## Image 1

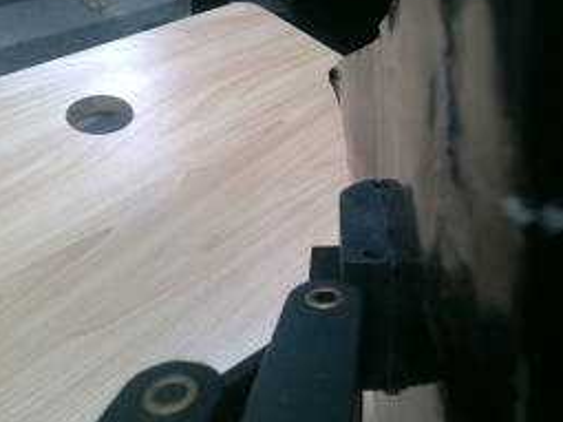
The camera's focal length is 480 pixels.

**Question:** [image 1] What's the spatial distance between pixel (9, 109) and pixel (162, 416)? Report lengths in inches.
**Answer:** 16

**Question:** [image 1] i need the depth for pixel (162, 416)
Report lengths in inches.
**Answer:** 2

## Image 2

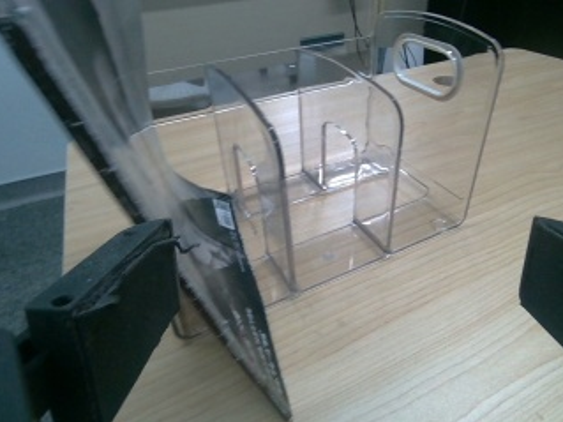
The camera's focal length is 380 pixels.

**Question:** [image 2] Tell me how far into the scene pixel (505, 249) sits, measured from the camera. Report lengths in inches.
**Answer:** 11

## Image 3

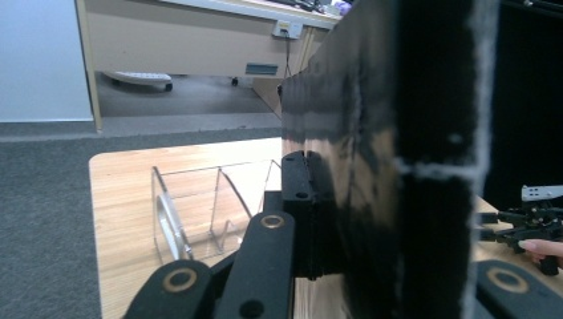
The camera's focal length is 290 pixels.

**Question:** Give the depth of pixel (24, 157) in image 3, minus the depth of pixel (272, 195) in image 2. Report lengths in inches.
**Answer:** 39

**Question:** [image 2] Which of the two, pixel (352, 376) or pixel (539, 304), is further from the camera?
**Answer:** pixel (352, 376)

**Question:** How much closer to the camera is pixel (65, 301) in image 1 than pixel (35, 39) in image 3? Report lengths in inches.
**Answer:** 33

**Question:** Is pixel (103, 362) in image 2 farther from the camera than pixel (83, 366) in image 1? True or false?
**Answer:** false

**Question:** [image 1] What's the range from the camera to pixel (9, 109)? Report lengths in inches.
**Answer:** 15

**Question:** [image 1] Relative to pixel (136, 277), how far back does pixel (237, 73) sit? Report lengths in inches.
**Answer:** 6

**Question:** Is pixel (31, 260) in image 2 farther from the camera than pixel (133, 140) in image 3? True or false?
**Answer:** false

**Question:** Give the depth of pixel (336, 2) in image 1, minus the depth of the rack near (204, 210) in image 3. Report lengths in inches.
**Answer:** 37

